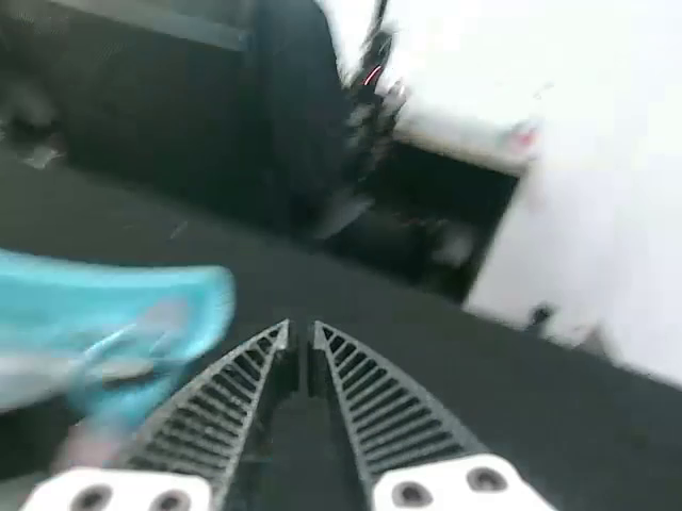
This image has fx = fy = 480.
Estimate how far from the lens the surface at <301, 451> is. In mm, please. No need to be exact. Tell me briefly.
269 millimetres or so.
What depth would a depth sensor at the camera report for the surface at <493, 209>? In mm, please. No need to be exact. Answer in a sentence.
I'd estimate 1203 millimetres.
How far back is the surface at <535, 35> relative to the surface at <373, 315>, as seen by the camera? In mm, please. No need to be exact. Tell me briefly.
by 716 millimetres
